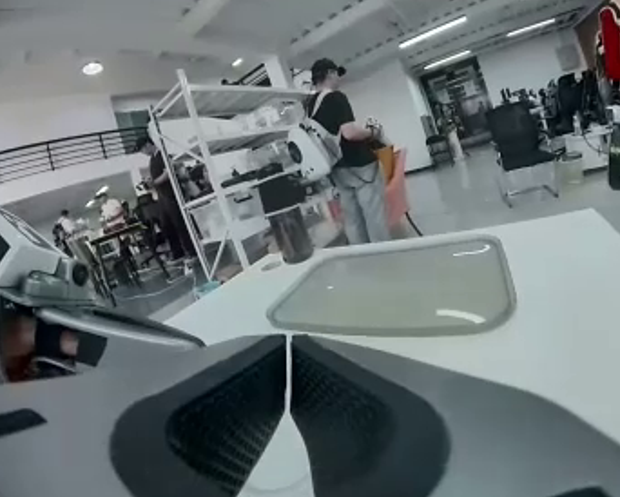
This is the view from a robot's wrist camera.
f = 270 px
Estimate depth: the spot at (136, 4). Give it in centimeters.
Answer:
160 cm
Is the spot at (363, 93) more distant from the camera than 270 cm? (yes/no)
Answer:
yes
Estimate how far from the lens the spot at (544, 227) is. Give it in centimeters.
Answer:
42 cm
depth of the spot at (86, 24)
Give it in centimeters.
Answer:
142 cm
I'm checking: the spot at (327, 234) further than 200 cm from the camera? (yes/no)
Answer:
yes
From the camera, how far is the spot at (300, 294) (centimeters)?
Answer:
51 cm
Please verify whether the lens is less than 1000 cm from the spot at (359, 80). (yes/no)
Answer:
yes
